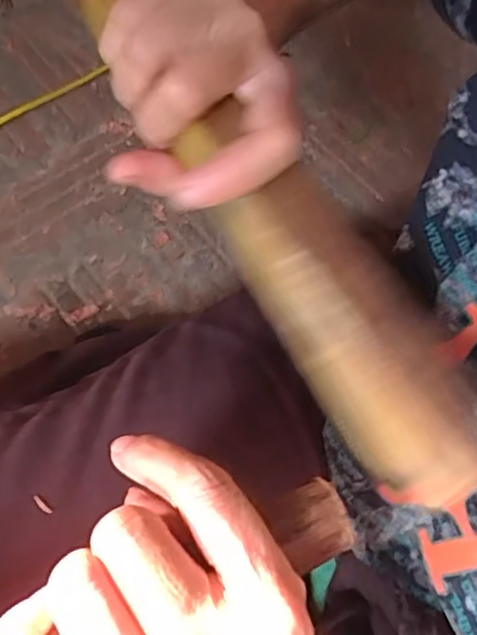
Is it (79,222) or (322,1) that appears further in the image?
(79,222)

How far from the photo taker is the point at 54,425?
0.943 ft

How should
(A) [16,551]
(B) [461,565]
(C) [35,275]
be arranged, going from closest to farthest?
(A) [16,551] < (B) [461,565] < (C) [35,275]

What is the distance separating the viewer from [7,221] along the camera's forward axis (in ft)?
1.855

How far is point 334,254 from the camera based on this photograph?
0.709ft

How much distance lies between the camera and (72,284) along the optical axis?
21.85 inches

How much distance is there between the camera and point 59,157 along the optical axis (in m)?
0.599

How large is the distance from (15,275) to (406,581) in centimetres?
39.6

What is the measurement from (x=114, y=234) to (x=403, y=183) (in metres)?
0.288

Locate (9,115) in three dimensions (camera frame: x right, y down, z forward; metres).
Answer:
(-0.227, -0.200, 0.598)

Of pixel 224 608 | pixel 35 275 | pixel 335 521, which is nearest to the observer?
pixel 224 608

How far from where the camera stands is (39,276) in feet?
1.809

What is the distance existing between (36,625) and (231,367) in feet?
0.528

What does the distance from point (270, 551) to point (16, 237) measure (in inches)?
17.90

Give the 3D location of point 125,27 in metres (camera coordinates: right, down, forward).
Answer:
(-0.041, -0.104, 0.214)

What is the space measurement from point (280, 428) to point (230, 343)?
51mm

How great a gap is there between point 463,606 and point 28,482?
0.203 m

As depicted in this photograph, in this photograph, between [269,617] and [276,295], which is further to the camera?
[276,295]

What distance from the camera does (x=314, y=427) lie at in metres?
0.312

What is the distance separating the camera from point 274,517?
0.207 metres

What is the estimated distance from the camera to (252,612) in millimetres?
173

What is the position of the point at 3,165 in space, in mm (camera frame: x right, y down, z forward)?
(-228, -147, 590)

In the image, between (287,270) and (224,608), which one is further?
(287,270)
